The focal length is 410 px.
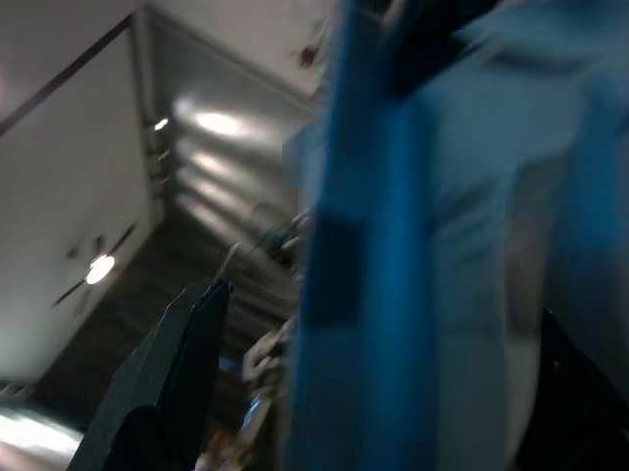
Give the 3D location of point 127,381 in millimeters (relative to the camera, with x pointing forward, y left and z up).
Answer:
(71, 33, -26)

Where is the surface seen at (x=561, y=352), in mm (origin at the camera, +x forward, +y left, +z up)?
(75, -46, -22)

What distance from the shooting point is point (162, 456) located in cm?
7.2

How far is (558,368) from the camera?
0.07 meters

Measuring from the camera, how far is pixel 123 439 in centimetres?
6.5

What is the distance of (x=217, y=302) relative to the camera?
0.10 meters

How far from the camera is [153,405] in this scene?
67 mm

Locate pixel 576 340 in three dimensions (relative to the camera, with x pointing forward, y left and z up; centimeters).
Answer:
(7.5, -4.9, -2.0)

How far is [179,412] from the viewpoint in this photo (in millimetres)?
75

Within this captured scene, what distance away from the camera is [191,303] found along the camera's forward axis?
0.303ft

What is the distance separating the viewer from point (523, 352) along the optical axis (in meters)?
0.07

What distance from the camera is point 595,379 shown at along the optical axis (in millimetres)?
69
